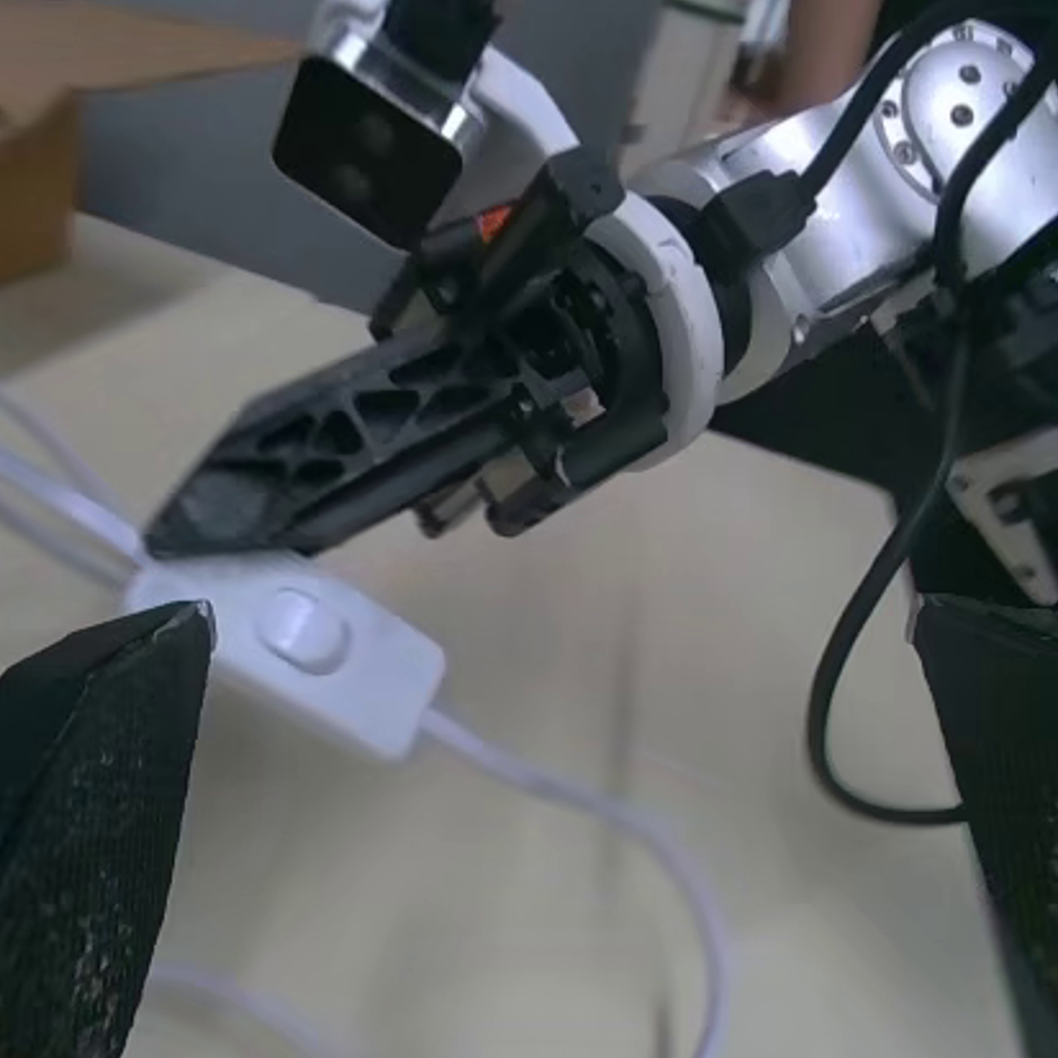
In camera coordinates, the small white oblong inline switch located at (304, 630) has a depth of 17 cm.
